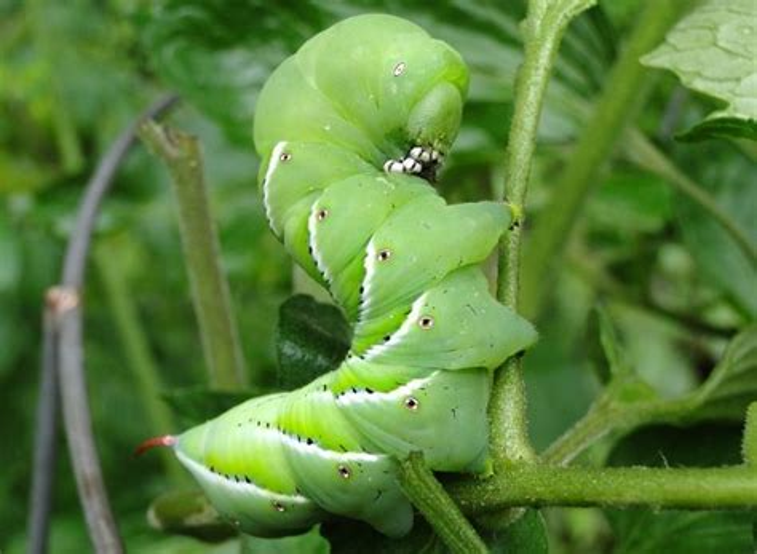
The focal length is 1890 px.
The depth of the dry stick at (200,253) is 22.7 centimeters.
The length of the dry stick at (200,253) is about 3.2 centimeters.
